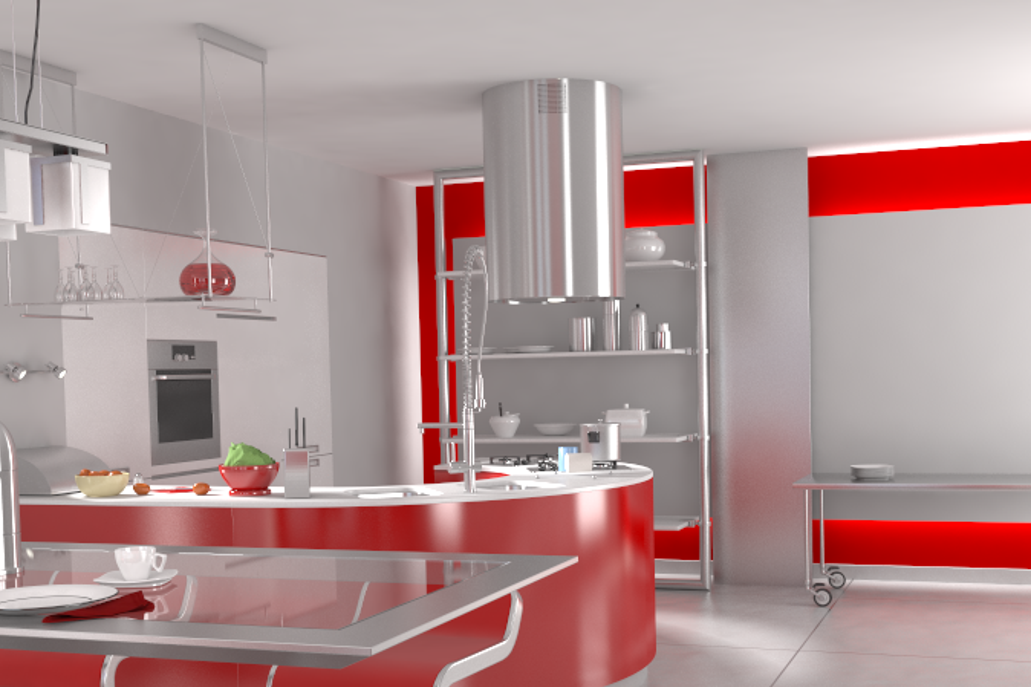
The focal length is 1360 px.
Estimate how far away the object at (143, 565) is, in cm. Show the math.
Opposite edges: (114, 558), (165, 558)
Actual size ≈ 8.2 cm
Apparent size = 165 - 114 = 51 px
Distance = focal length * actual size / apparent size = 1360 * 8.2 / 51 = 218.7 cm
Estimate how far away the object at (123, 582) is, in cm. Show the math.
Opposite edges: (95, 579), (173, 578)
Actual size ≈ 12.3 cm
Apparent size = sqrt((173 - 95)^2 + (579 - 578)^2) = 78 px
Distance = focal length * actual size / apparent size = 1360 * 12.3 / 78 = 214.5 cm
